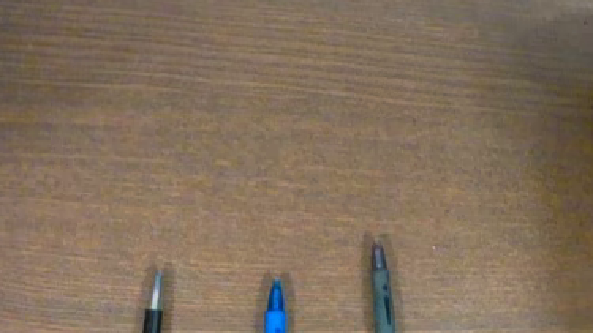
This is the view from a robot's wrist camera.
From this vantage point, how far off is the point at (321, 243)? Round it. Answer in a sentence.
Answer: The z-distance from the camera to the point at (321, 243) is 30 cm.
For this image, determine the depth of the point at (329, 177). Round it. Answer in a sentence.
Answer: The range from the camera to the point at (329, 177) is 31 cm.
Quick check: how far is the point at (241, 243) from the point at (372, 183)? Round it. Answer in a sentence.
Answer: The 3D distance between the point at (241, 243) and the point at (372, 183) comes to 8 cm.
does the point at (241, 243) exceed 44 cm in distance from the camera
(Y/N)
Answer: N
